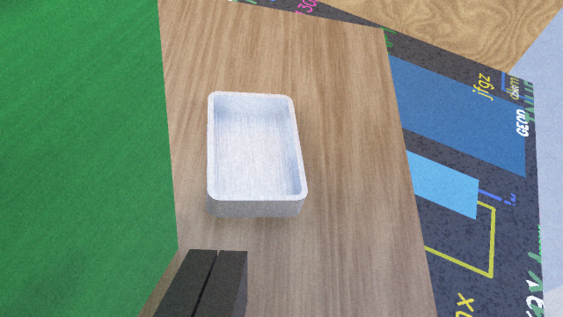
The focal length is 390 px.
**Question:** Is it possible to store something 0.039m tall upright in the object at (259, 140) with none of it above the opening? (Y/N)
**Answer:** N

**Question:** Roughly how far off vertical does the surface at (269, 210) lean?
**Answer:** 0°

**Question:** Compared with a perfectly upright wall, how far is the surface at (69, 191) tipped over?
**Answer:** 0°

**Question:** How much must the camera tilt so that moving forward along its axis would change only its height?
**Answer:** 38°

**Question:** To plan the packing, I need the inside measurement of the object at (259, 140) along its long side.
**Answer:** 0.085m

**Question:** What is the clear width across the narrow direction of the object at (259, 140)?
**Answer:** 0.055m

